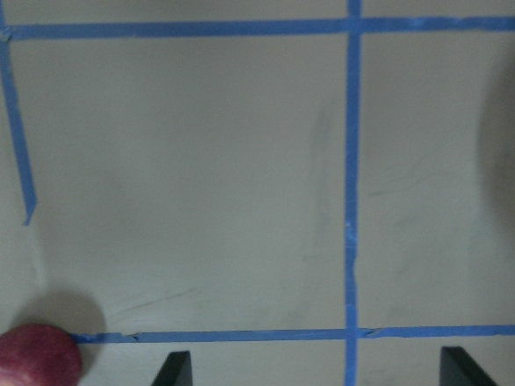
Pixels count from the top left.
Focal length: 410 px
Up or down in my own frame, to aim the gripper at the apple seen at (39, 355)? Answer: down
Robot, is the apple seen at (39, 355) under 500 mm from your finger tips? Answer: yep
